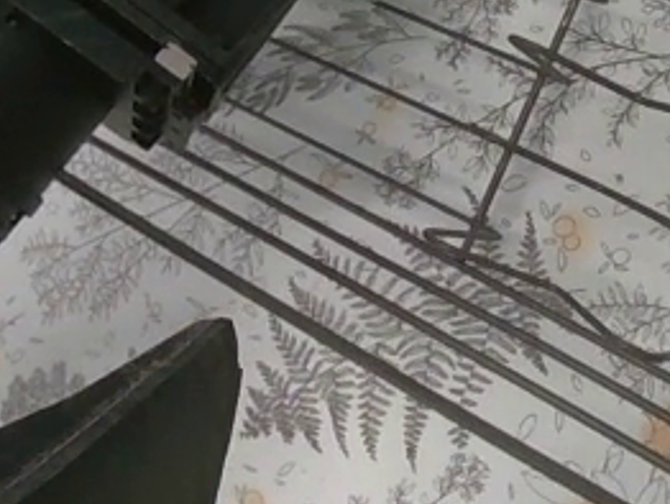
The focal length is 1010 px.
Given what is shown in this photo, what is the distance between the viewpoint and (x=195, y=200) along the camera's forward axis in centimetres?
46.1

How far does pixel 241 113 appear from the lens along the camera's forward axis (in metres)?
0.451

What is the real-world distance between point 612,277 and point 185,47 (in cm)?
17.5

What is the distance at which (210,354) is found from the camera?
0.464ft

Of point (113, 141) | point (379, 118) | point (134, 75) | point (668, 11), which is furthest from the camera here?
point (113, 141)

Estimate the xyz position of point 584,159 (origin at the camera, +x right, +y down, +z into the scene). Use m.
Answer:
(0.093, -0.034, 0.365)

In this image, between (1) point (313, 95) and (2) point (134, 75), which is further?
(1) point (313, 95)

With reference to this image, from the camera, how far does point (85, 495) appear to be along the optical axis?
0.100 m

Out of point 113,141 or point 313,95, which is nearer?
point 313,95

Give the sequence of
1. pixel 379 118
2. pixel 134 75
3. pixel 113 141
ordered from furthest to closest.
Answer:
pixel 113 141, pixel 379 118, pixel 134 75

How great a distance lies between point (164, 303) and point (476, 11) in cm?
19.2

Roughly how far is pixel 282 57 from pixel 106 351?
159mm

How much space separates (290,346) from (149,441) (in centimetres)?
31.3

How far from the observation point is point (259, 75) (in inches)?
17.60

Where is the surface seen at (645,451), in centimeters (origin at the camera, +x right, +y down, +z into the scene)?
(11.0, 7.1, 34.6)

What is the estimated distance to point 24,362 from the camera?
1.676 ft

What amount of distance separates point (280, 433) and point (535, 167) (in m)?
0.156

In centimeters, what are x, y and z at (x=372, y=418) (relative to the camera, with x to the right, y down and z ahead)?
(1.6, 6.6, 40.7)

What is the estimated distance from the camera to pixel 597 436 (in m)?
0.357

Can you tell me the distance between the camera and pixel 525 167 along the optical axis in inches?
14.88

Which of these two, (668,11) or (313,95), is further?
(313,95)

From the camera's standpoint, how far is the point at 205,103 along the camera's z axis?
291mm

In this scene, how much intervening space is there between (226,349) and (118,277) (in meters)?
0.341
